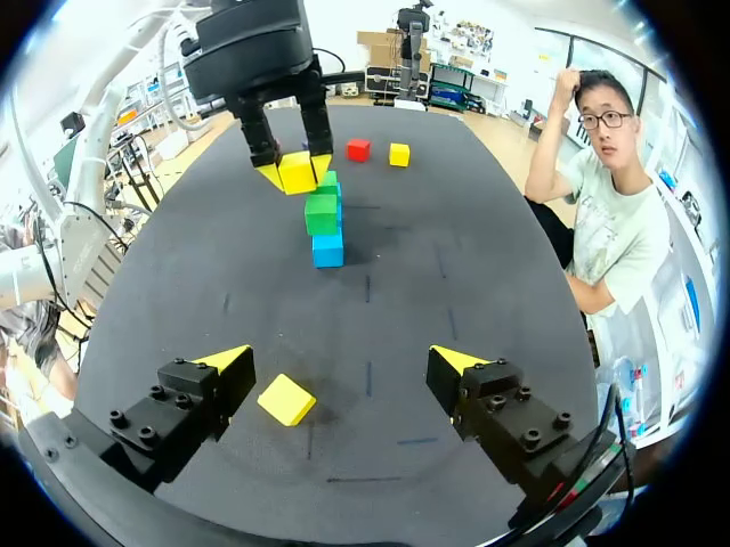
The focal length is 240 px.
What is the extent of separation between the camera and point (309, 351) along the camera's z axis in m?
0.200

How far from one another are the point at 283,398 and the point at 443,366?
117mm

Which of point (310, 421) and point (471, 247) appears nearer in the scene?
point (310, 421)

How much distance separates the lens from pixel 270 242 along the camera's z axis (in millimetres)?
277

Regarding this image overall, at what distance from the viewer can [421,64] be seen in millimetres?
2081

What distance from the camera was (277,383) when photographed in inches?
6.11

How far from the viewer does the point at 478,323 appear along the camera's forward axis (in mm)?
211

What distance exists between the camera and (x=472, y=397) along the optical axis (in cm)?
6.3

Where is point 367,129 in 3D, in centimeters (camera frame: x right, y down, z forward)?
(3.8, -30.8, 48.0)

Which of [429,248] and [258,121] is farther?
[429,248]

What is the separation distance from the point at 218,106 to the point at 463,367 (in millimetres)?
229

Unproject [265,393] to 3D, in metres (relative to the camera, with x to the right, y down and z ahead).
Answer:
(-0.062, 0.093, 0.150)

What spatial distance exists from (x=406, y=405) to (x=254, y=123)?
26.5 cm

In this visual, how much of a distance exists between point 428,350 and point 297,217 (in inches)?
8.74

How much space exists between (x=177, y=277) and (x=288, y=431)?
8.84 inches

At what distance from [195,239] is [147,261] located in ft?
0.303

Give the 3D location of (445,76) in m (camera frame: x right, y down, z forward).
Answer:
(1.396, -2.796, 2.536)

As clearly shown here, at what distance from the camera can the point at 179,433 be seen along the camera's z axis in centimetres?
4.1

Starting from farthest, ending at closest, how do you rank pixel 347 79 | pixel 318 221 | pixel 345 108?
pixel 345 108, pixel 318 221, pixel 347 79

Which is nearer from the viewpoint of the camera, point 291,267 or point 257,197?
point 291,267

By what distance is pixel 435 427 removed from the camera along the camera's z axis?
0.156 m

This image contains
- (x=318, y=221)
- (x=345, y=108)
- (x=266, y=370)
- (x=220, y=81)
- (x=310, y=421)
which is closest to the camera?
(x=220, y=81)

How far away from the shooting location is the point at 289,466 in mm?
138
